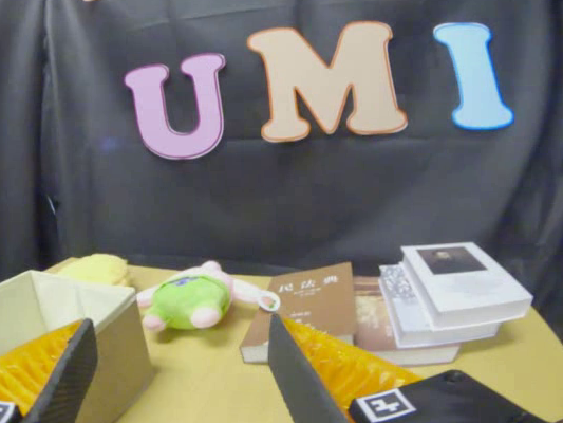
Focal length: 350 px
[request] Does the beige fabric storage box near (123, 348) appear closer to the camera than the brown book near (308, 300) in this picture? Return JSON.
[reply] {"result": true}
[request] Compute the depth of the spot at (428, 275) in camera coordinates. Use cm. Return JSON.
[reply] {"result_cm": 55.1}
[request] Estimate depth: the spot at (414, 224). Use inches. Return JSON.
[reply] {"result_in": 35.1}
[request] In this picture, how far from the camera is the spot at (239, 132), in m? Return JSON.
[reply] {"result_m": 0.924}
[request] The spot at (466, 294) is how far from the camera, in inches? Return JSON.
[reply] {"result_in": 18.1}
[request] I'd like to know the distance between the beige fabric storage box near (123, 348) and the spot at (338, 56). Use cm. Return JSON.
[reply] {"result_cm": 90.7}
